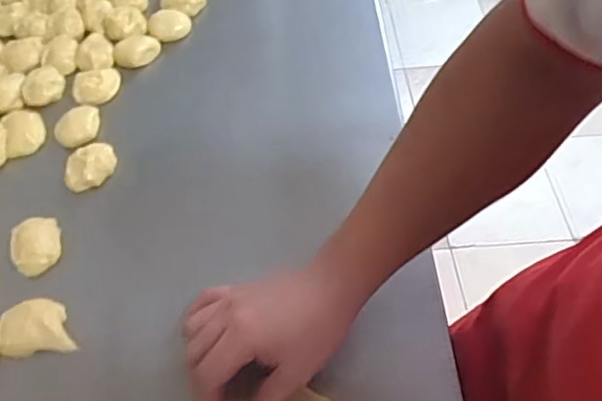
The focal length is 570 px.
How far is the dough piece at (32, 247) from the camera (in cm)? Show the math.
Opposite edges: (34, 217), (34, 277)
Real size ≈ 5.9 cm
Size in the image = 277 - 217 = 60 px
Depth = focal length × real size / size in the image = 570 × 5.9 / 60 = 56.0 cm
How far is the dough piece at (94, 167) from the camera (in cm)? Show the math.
Opposite edges: (65, 167), (116, 167)
Real size ≈ 5.4 cm
Size in the image = 116 - 65 = 51 px
Depth = focal length × real size / size in the image = 570 × 5.4 / 51 = 60.4 cm
